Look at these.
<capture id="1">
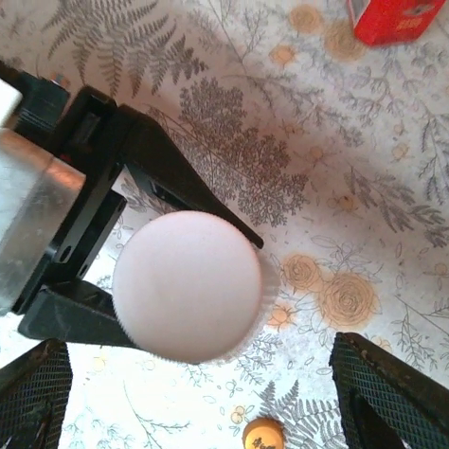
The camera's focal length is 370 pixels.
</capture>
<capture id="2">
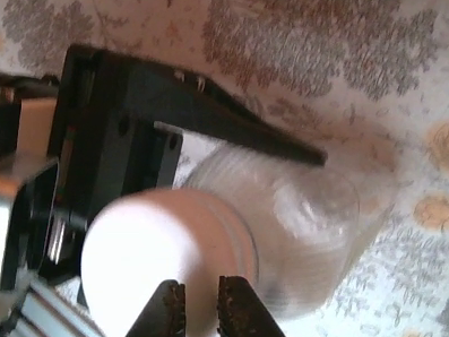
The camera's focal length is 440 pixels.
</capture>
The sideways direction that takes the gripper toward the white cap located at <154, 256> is left.
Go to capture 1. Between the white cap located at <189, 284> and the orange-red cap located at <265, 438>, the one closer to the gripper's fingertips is the white cap.
